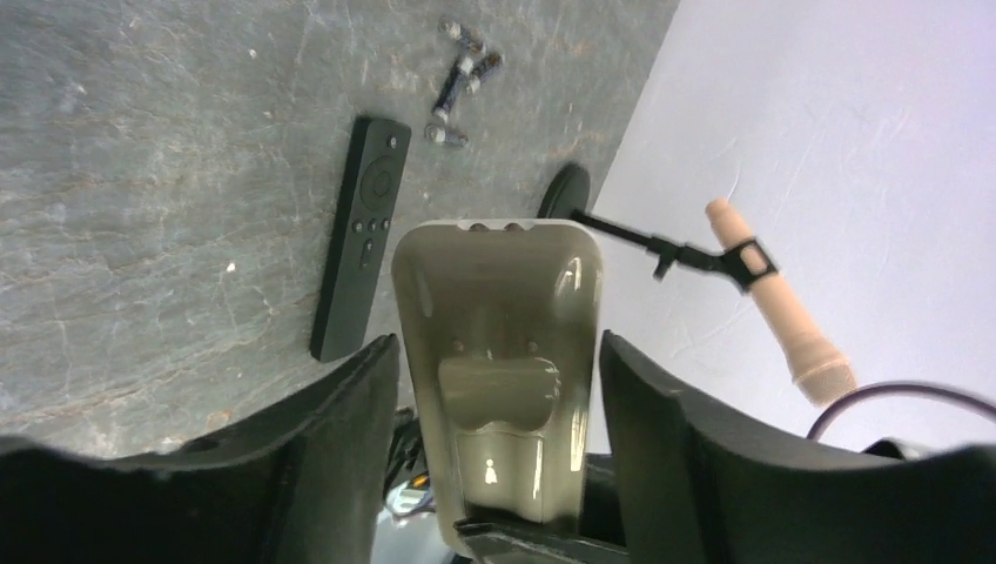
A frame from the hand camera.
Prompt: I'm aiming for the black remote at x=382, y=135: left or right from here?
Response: left

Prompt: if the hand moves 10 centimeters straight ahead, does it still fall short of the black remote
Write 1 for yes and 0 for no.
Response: 1

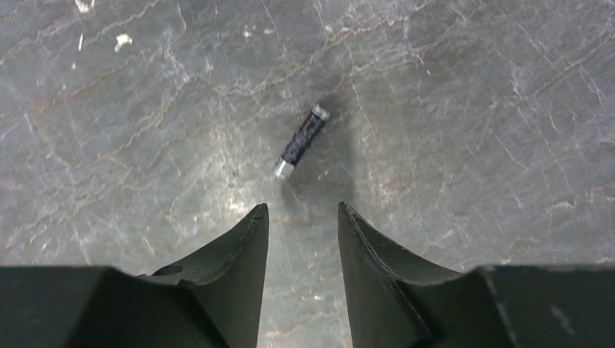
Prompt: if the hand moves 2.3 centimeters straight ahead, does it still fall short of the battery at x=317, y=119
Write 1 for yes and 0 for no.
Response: 1

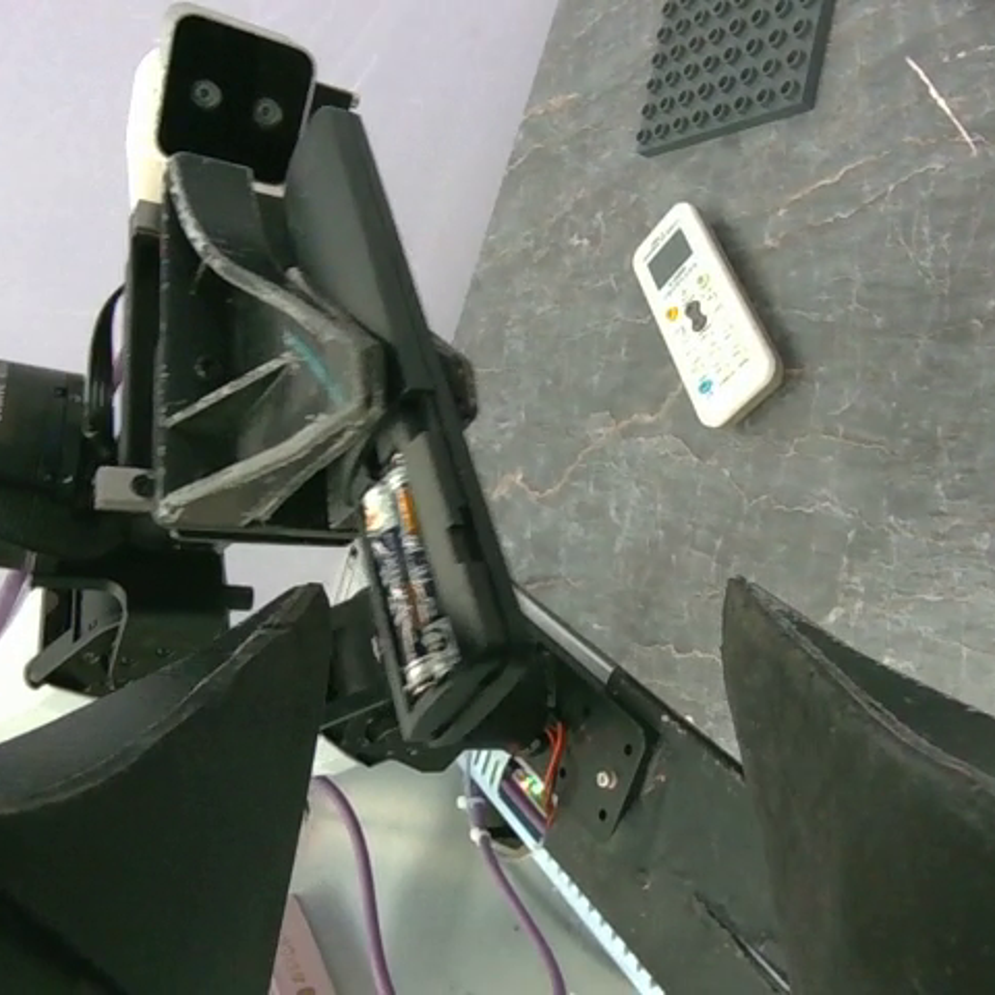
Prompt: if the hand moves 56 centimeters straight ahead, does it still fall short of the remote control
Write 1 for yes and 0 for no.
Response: 0

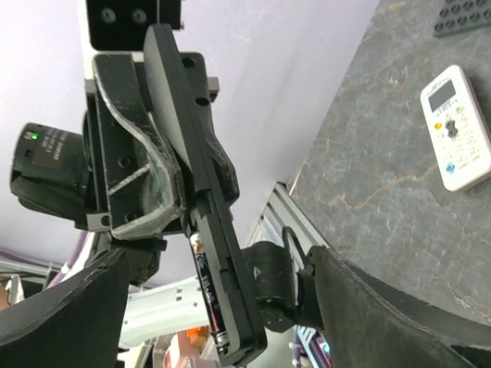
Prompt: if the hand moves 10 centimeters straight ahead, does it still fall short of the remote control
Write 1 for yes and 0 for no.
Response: 1

